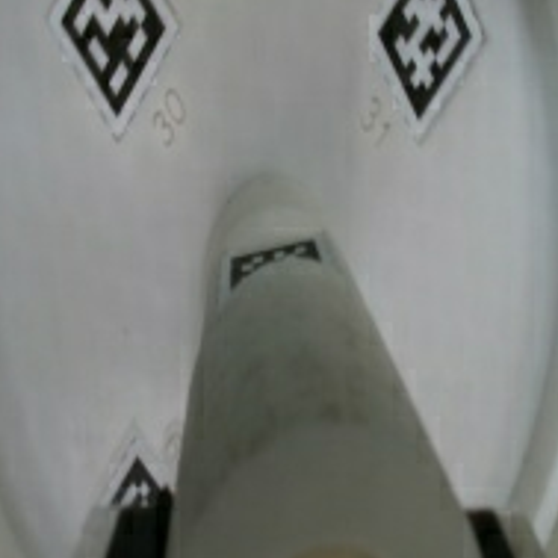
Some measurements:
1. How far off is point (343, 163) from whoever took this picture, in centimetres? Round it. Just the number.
14
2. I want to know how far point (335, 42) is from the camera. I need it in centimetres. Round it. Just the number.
13
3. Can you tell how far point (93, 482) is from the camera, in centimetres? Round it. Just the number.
15
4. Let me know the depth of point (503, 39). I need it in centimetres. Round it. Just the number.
14
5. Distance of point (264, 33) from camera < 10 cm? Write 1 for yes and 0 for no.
0
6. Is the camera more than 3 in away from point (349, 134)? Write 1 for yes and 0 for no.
1
